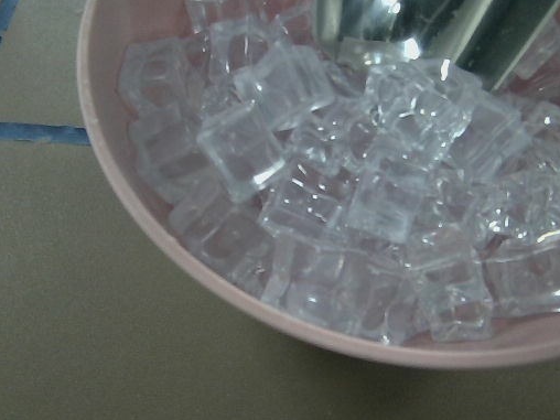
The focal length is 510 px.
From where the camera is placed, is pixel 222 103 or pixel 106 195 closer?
pixel 222 103

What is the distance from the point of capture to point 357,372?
0.669 feet

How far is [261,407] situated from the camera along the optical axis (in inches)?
7.82

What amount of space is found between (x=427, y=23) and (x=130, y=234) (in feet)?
0.503

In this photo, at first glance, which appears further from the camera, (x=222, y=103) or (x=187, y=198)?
(x=222, y=103)

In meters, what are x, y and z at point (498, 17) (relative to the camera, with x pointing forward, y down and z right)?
(0.176, -0.068, 0.077)

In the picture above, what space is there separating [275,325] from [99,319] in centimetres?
11.9

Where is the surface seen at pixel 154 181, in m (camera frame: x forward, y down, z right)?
(0.158, -0.009, -0.038)

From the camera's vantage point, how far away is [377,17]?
0.686 feet

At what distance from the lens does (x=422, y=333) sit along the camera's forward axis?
0.521ft

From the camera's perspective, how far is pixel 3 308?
0.706 feet

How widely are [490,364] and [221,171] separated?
10.4 cm

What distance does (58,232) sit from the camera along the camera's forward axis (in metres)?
0.229

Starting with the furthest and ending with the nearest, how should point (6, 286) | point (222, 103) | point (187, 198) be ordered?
point (6, 286), point (222, 103), point (187, 198)

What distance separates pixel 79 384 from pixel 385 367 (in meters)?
0.119

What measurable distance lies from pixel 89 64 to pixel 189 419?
5.20 inches

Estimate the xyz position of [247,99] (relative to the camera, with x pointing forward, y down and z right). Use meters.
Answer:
(0.197, -0.043, -0.013)

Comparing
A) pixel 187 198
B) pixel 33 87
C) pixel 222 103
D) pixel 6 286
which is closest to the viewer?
pixel 187 198

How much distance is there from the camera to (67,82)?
0.862 feet

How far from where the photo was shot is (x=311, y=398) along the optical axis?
200 millimetres

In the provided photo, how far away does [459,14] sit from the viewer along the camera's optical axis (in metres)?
0.186

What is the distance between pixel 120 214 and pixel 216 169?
0.075m

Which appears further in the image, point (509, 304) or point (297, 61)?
point (297, 61)
